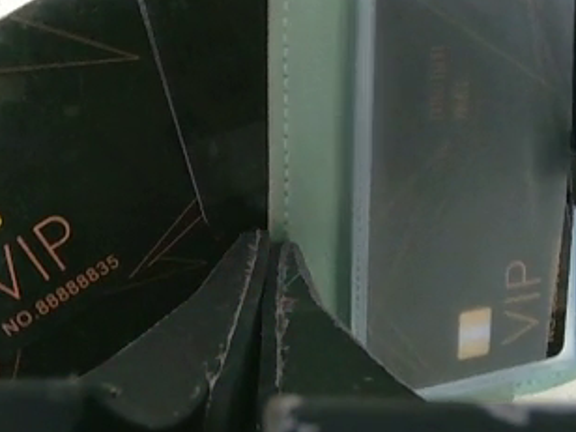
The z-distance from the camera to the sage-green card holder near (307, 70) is 6 in.
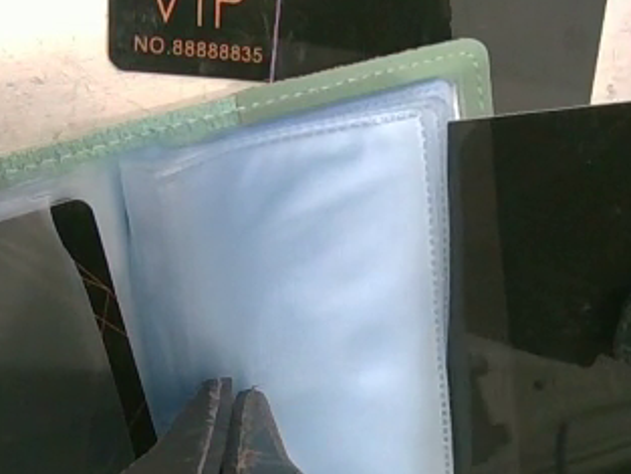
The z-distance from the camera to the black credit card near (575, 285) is 6 in.
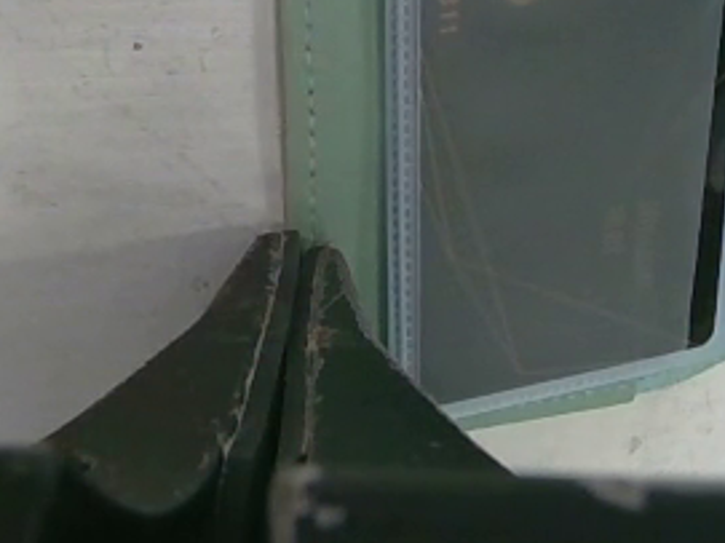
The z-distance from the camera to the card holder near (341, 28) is 5 in.
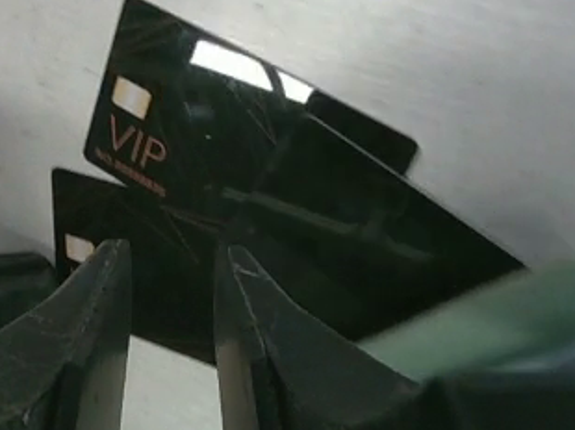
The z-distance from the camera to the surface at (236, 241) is 8 in.
